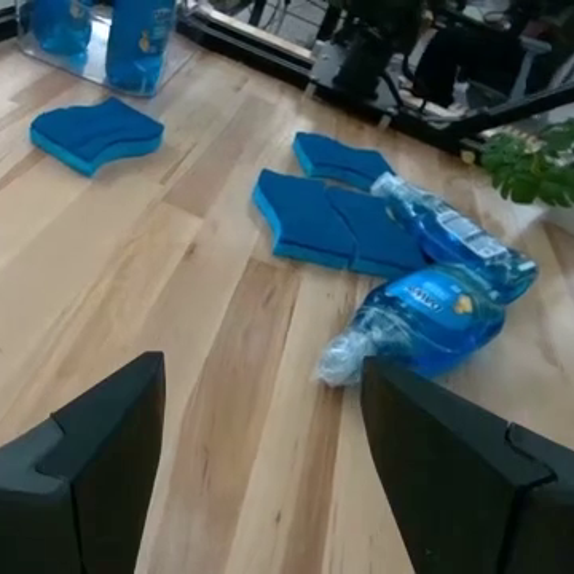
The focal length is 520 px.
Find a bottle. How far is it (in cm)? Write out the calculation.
Pixel: (455, 241)
Opposite edges: (374, 186), (527, 289)
Size in pixels = √((527 - 374)² + (289 - 186)²) = 184 px
True size ≈ 16.6 cm
Depth = focal length × true size / size in pixels = 520 × 16.6 / 184 = 46.9 cm
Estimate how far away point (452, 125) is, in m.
0.687
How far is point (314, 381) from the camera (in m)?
0.324
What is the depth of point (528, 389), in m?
0.384
